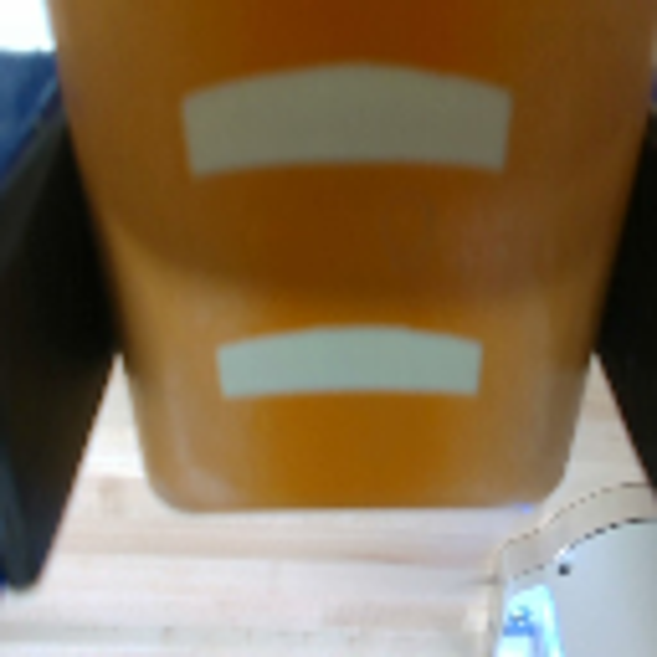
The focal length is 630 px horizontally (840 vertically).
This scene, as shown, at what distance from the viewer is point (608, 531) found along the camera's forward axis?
0.466 meters

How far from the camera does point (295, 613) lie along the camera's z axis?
51.1 cm

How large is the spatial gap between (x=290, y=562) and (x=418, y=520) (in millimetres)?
99

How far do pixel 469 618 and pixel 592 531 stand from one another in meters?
0.118

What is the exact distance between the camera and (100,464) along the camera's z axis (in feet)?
1.341

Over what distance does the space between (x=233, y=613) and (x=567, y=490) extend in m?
0.264

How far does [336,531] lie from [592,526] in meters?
0.188

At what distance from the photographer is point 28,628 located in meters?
0.504

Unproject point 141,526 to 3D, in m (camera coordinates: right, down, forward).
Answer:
(-0.131, 0.104, 0.445)

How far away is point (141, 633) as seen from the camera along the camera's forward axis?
0.517 m

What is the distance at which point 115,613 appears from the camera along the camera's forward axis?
0.500 m

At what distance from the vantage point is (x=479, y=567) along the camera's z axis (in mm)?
490

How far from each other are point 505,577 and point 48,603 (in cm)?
35.0

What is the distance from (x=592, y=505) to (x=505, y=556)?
0.232 feet

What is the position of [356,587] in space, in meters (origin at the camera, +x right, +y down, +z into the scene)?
(0.021, 0.153, 0.497)

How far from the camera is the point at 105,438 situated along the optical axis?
1.301 ft

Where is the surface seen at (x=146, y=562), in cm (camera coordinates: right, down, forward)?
(-13.4, 12.9, 46.7)

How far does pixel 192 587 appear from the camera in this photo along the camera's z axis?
48.7cm
